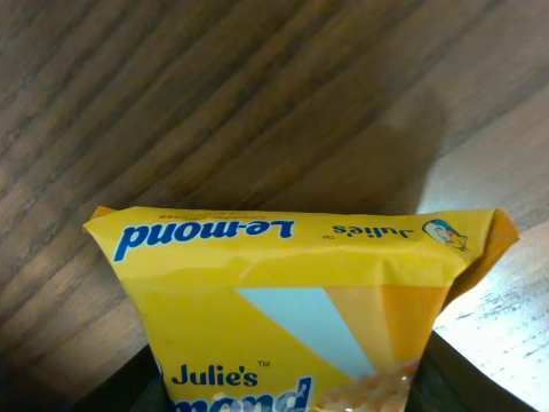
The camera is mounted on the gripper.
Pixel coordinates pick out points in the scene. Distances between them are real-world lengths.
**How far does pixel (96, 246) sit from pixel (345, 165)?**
They're about 6.3 centimetres apart.

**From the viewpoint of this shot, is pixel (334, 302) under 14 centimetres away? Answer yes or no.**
yes

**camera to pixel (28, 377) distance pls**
Depth: 11.6 centimetres.

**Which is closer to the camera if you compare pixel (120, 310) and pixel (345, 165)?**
Pixel (345, 165), it seems.

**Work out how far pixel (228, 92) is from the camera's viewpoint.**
7.4 centimetres from the camera.

